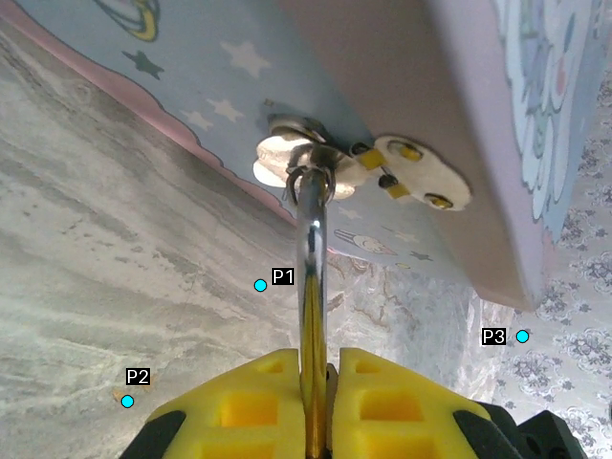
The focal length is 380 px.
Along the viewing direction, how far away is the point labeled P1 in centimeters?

12.5 centimeters

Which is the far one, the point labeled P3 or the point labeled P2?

The point labeled P3

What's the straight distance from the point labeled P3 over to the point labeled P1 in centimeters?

58.9 centimeters

